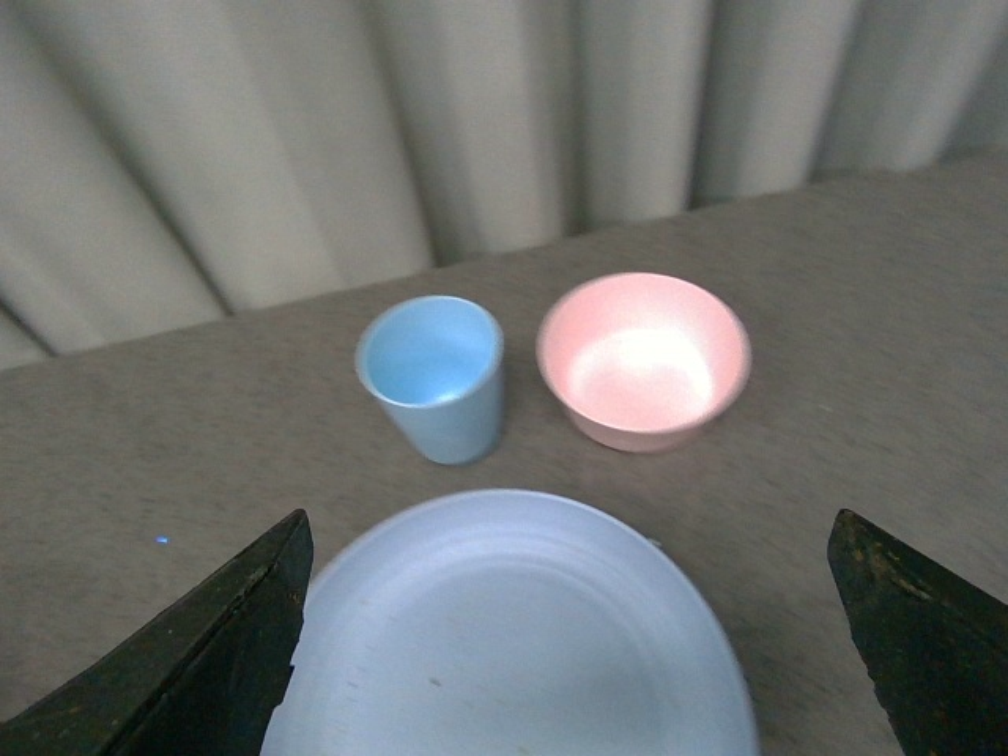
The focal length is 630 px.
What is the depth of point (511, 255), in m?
0.493
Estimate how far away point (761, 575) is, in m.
0.324
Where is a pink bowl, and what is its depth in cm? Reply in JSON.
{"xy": [641, 353], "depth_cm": 41.1}
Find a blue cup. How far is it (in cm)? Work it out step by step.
Location: (432, 350)
Edges: (429, 296), (429, 459)
Size in the image = 459 − 296 = 163 px
Physical size ≈ 9.4 cm
Distance = focal length × physical size / size in the image = 630 × 9.4 / 163 = 36.3 cm
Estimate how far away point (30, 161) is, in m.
0.362
